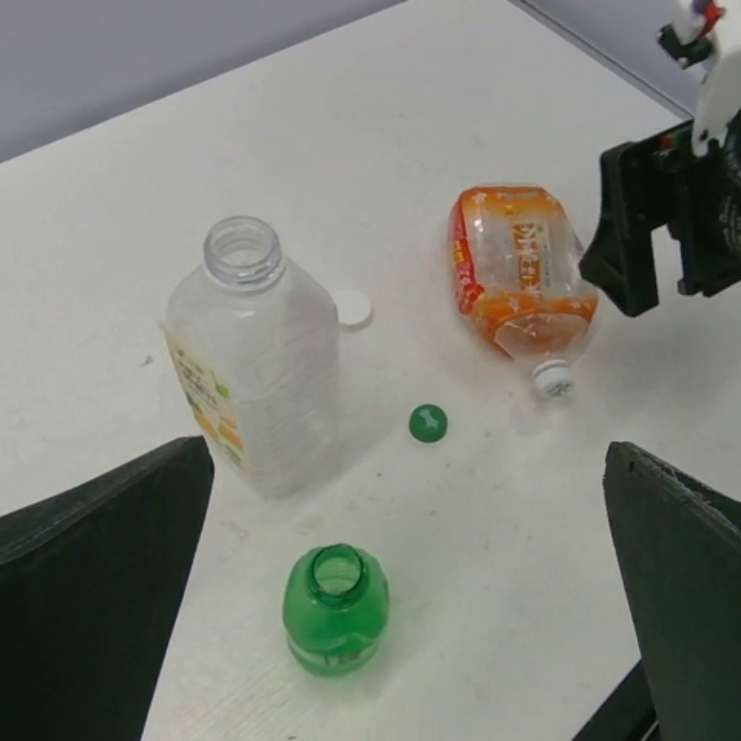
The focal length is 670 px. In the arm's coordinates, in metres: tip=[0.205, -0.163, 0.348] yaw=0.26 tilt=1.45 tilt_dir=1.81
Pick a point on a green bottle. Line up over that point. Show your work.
Green bottle: at (334, 601)
Going straight down, the gripper lands at: (360, 652)
Offset right in the image ≈ -0.015 m
Offset up in the image ≈ 0.014 m
Image right, in the arm's axes = (cos(yaw), sin(yaw)) = (cos(0.26), sin(0.26)) = (0.966, 0.257)
Image up, in the arm's axes = (-sin(yaw), cos(yaw)) = (-0.257, 0.966)
Move = offset right * image right + offset up * image up = -0.015 * (0.966, 0.257) + 0.014 * (-0.257, 0.966) = (-0.018, 0.010) m
Target = tip + move = (0.205, -0.163) + (-0.018, 0.010) = (0.187, -0.153) m
Distance to move = sqrt((-0.018)^2 + 0.010^2) = 0.021 m
Already lined up (within 0.02 m)? 0.021 >= 0.02, so no
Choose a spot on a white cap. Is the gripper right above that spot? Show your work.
White cap: at (553, 377)
Going straight down, the gripper lands at: (360, 652)
Offset right in the image ≈ 0.139 m
Offset up in the image ≈ 0.215 m
Image right, in the arm's axes = (cos(yaw), sin(yaw)) = (cos(0.26), sin(0.26)) = (0.966, 0.257)
Image up, in the arm's axes = (-sin(yaw), cos(yaw)) = (-0.257, 0.966)
Move = offset right * image right + offset up * image up = 0.139 * (0.966, 0.257) + 0.215 * (-0.257, 0.966) = (0.079, 0.243) m
Target = tip + move = (0.205, -0.163) + (0.079, 0.243) = (0.284, 0.080) m
Distance to move = sqrt(0.079^2 + 0.243^2) = 0.256 m
Lined up (within 0.02 m)? 0.256 >= 0.02, so no
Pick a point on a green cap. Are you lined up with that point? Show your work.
Green cap: at (429, 423)
Going straight down, the gripper lands at: (360, 652)
Offset right in the image ≈ 0.046 m
Offset up in the image ≈ 0.185 m
Image right, in the arm's axes = (cos(yaw), sin(yaw)) = (cos(0.26), sin(0.26)) = (0.966, 0.257)
Image up, in the arm's axes = (-sin(yaw), cos(yaw)) = (-0.257, 0.966)
Move = offset right * image right + offset up * image up = 0.046 * (0.966, 0.257) + 0.185 * (-0.257, 0.966) = (-0.003, 0.191) m
Target = tip + move = (0.205, -0.163) + (-0.003, 0.191) = (0.202, 0.028) m
Distance to move = sqrt((-0.003)^2 + 0.191^2) = 0.191 m
Lined up (within 0.02 m)? 0.191 >= 0.02, so no
